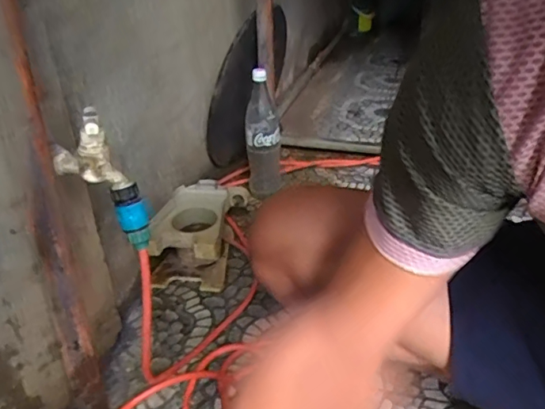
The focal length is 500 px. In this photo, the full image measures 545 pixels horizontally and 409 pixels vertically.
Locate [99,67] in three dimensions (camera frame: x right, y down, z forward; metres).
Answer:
(-0.277, -0.219, 0.797)

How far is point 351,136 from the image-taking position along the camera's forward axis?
157.4 centimetres

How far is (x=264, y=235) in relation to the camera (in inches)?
21.18

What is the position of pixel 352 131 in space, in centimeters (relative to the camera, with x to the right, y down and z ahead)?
(25.9, -23.3, 160.0)

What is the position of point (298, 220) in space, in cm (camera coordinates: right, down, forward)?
(2.7, 1.7, 53.0)

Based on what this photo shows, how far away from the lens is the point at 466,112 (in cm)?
25.4

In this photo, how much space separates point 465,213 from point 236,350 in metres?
0.608

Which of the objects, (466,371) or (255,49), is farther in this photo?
(255,49)

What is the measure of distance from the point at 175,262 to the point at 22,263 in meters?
0.461

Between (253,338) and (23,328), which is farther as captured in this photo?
(253,338)

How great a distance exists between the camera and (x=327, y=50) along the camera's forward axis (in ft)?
7.634

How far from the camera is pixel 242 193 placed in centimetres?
112.0

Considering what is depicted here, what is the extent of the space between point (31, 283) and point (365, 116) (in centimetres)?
131.6

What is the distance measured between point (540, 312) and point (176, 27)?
0.903 metres

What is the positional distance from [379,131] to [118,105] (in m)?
0.951

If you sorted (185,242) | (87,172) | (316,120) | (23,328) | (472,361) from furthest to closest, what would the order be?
(316,120) → (185,242) → (23,328) → (87,172) → (472,361)

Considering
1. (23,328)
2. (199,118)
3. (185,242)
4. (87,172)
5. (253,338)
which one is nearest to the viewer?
(87,172)

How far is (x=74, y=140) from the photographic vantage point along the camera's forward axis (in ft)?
2.504

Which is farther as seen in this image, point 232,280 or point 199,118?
point 199,118

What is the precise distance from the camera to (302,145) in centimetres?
151.1

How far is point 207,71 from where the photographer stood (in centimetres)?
125.0

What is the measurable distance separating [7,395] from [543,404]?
0.603 meters

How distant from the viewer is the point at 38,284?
0.655 m
